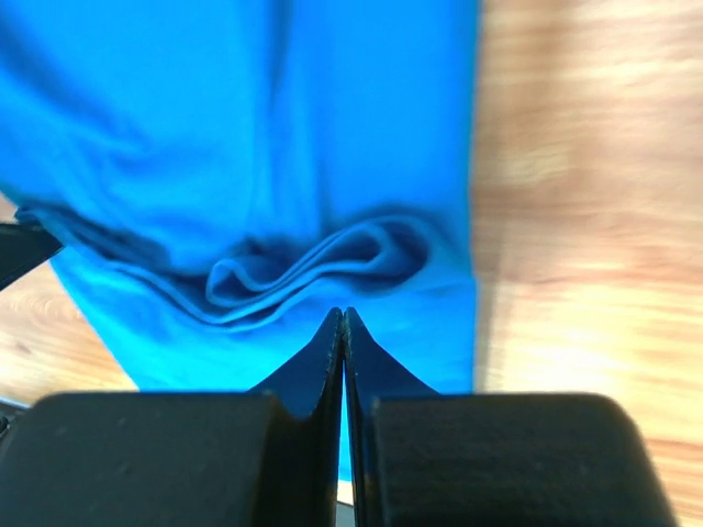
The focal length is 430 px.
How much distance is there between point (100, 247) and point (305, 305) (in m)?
0.11

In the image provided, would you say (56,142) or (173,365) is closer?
(56,142)

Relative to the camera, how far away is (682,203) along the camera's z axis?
0.12m

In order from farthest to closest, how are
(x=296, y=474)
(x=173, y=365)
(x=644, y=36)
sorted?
(x=173, y=365)
(x=644, y=36)
(x=296, y=474)

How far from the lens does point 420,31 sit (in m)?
0.11

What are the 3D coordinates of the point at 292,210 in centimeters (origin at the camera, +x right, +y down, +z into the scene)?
(-2.0, -1.9, 16.0)

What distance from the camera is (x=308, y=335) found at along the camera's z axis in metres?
0.21

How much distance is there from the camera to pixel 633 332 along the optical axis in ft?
0.51

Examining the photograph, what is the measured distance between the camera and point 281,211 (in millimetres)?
162

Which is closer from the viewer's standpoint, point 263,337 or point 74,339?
point 263,337

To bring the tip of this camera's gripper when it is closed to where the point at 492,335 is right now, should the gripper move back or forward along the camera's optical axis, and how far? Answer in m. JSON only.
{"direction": "forward", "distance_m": 0.031}

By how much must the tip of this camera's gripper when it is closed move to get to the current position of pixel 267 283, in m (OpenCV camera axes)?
(-0.032, -0.011, 0.029)

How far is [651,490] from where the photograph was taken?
0.096 ft

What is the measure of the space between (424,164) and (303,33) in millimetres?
53

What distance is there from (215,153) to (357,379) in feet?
0.36

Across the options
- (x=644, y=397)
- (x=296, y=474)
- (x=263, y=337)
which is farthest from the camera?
(x=263, y=337)

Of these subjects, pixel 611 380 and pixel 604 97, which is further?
pixel 611 380

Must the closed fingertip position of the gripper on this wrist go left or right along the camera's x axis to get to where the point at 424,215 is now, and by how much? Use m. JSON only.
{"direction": "right", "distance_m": 0.028}

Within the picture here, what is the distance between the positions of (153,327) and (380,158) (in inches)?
6.80

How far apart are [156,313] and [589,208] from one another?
8.29 inches

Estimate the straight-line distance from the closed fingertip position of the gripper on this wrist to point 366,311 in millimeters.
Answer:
27

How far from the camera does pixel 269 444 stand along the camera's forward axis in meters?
0.04

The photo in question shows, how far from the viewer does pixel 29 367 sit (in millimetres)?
401

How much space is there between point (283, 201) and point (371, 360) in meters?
0.08

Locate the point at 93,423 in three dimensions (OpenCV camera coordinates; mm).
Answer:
(-20, 13, 33)

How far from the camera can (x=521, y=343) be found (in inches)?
6.98

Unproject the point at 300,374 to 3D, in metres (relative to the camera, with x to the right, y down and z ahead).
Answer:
(-0.010, 0.024, 0.089)
